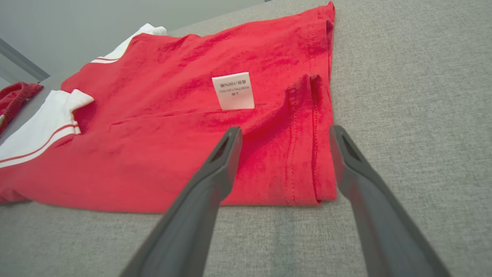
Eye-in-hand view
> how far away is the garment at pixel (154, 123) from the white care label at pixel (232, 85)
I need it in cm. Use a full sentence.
From the white care label at pixel (232, 85) to the garment at pixel (154, 123) it is 8.8 cm.
